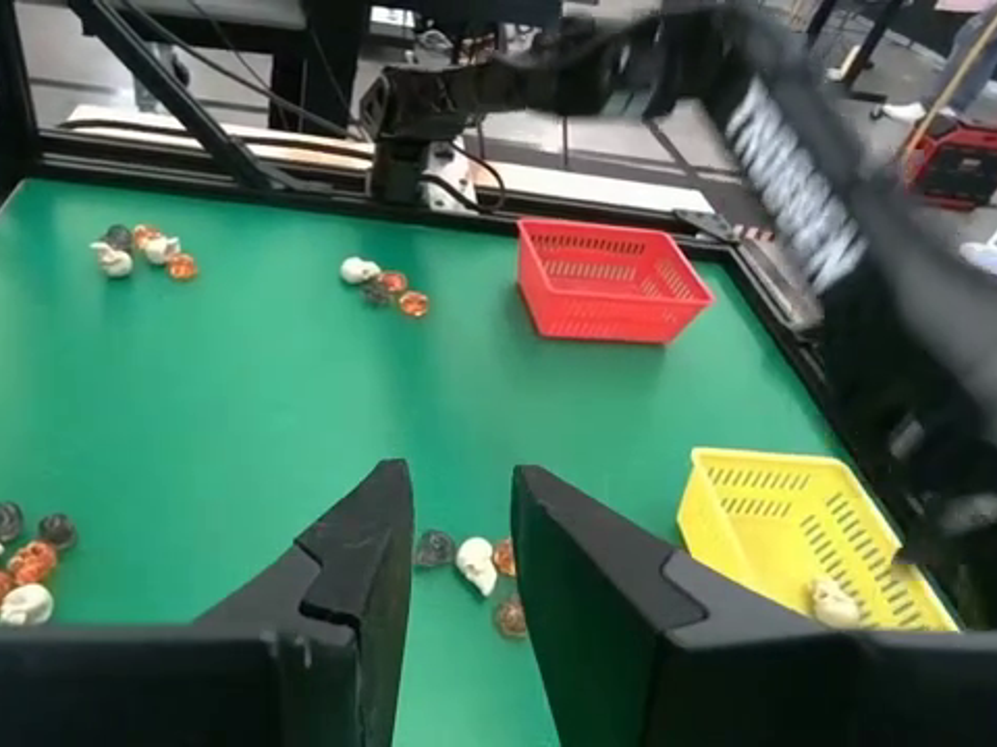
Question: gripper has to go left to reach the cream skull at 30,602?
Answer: Yep

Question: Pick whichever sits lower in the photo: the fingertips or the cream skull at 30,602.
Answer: The cream skull at 30,602

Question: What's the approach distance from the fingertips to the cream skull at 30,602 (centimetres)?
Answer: 17.0 cm

